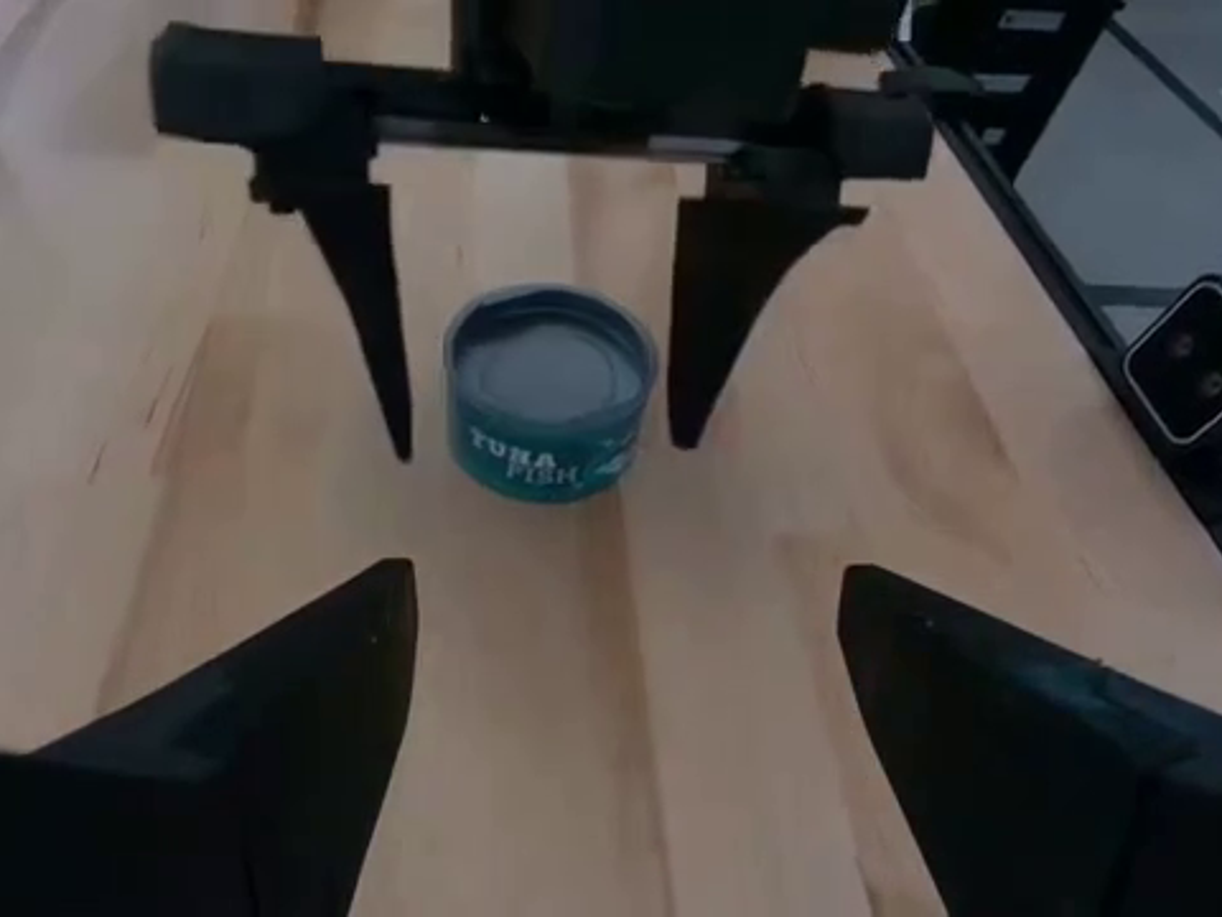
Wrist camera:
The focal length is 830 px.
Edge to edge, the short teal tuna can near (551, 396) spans six centimetres.
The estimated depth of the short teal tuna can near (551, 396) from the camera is twenty-four centimetres.
